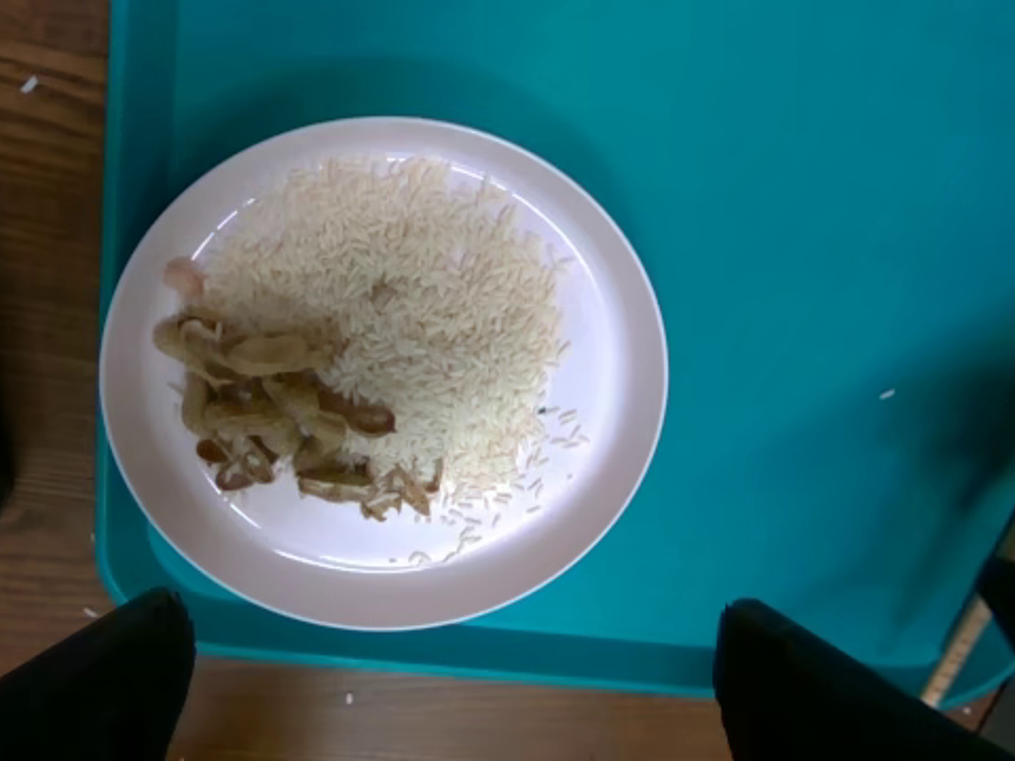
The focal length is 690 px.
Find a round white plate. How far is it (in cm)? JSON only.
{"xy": [343, 571], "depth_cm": 26.9}
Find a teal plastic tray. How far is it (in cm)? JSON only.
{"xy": [851, 159], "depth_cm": 22.8}
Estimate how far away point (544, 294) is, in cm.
23.1
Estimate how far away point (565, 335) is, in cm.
23.8
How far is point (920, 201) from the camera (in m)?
0.24
